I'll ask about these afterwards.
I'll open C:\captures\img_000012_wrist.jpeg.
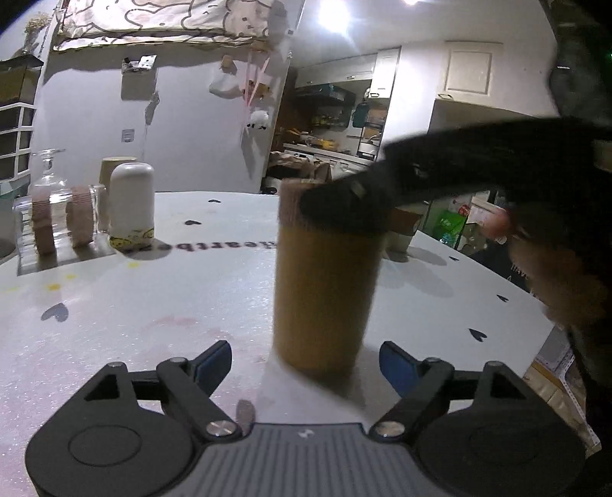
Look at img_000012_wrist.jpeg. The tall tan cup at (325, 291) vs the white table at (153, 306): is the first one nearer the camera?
yes
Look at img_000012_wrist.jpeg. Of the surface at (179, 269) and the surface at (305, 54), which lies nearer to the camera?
the surface at (179, 269)
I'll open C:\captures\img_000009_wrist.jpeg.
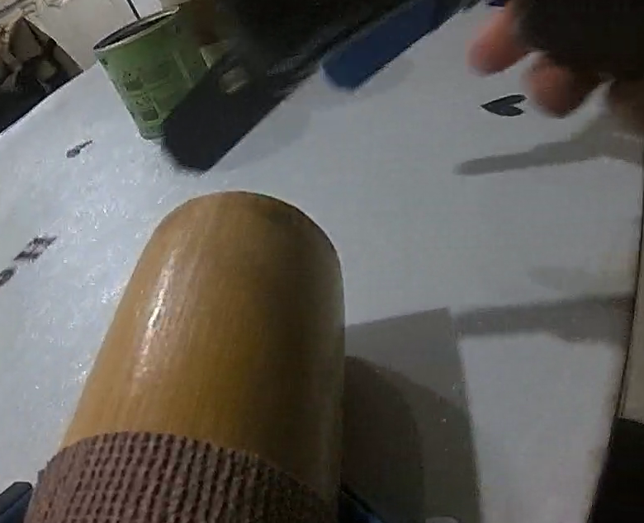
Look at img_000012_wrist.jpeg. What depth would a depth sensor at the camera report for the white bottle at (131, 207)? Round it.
29 centimetres
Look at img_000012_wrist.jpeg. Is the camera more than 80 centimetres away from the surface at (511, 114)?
yes
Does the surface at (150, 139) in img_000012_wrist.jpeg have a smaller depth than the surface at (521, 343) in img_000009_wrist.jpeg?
no
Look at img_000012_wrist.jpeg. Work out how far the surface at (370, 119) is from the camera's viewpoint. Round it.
218 centimetres
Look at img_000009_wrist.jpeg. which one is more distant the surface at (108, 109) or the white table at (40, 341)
the surface at (108, 109)
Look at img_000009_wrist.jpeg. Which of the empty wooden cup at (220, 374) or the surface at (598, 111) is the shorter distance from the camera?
the empty wooden cup at (220, 374)
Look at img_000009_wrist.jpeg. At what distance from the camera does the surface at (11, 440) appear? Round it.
23 centimetres
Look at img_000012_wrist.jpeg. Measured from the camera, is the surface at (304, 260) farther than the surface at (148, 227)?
no
